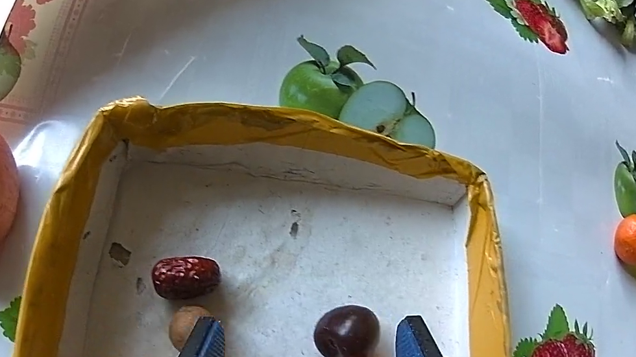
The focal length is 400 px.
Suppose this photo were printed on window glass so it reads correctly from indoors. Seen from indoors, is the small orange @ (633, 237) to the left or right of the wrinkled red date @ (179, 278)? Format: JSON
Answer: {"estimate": "right"}
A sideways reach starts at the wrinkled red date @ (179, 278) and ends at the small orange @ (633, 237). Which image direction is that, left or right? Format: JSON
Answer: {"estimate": "right"}
